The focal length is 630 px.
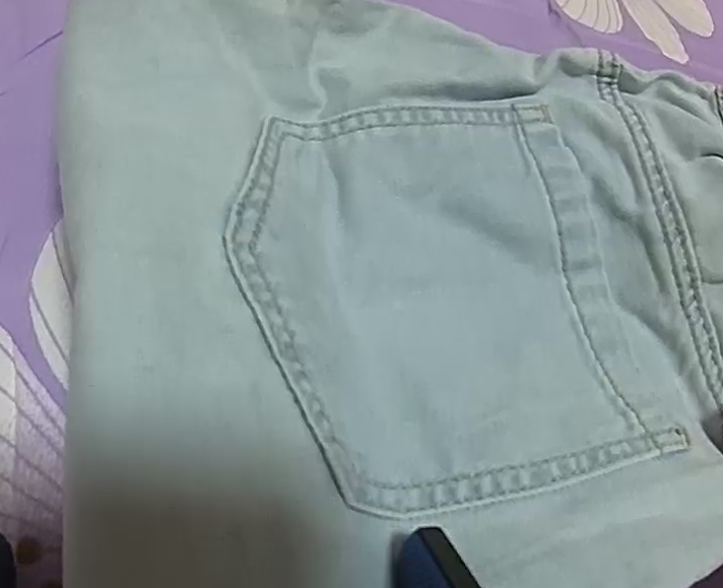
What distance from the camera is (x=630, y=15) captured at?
1.255 feet

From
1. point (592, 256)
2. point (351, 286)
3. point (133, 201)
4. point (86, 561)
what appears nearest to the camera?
point (86, 561)

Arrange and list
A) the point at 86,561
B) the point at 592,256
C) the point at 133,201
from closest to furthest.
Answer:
the point at 86,561 → the point at 133,201 → the point at 592,256

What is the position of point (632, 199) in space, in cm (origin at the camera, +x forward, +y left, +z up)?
(17.2, -8.1, 2.9)

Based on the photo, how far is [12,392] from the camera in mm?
123

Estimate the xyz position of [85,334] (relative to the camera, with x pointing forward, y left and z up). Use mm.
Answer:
(93, 44, -6)

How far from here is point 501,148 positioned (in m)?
0.17

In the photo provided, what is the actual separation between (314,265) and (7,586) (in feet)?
0.29

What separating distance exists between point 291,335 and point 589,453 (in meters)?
0.07

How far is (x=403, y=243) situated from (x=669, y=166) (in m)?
0.09

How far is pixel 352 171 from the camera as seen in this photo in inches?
6.11

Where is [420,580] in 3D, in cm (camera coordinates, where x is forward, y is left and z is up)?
(9.7, -1.2, -4.7)

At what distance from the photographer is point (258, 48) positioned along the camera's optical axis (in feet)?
0.51

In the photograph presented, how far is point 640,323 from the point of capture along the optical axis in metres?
0.17

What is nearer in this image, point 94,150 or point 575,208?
point 94,150

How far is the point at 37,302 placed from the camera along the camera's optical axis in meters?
0.14

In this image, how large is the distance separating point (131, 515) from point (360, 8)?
154mm

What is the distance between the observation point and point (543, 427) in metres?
0.14

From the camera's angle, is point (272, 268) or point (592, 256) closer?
point (272, 268)

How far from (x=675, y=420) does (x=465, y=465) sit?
0.194 feet

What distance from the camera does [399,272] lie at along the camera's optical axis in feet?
0.50

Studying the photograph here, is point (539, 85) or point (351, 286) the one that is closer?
point (351, 286)

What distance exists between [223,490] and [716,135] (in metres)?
0.18
